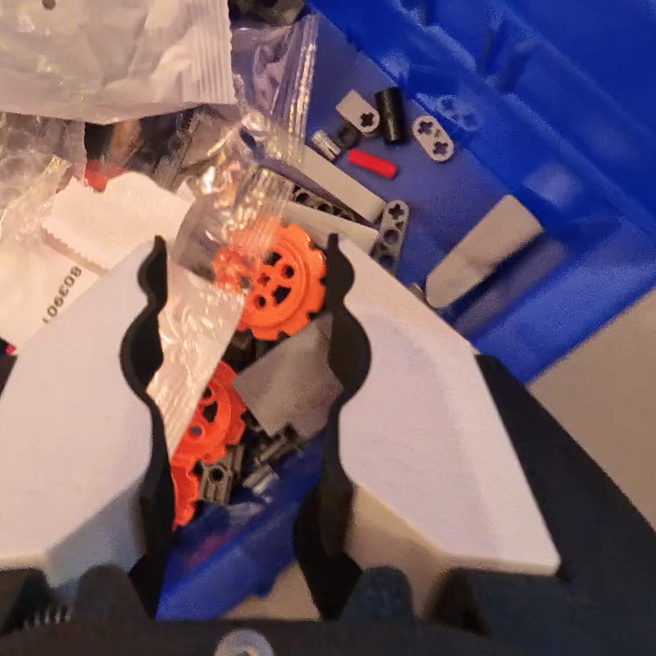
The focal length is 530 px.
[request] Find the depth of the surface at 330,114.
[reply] 0.176 m.
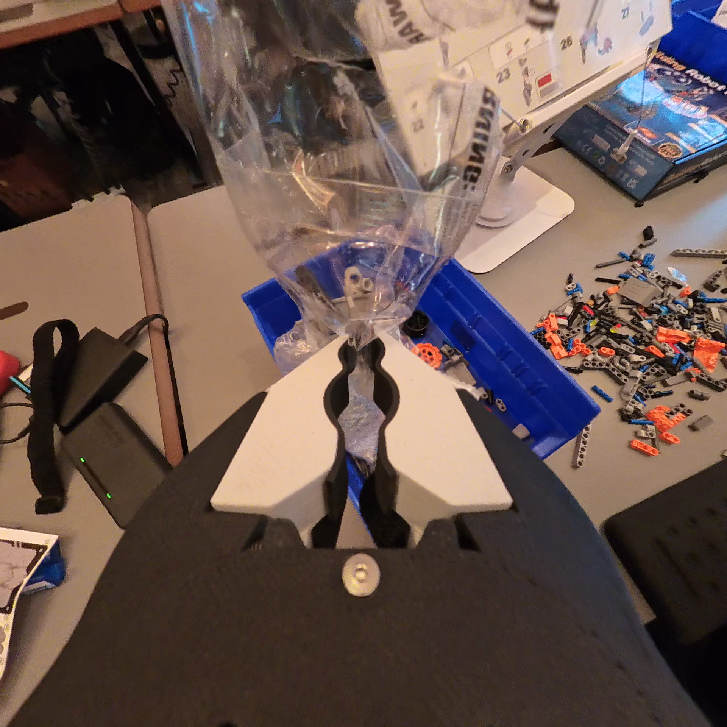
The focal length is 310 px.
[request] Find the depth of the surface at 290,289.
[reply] 0.119 m.
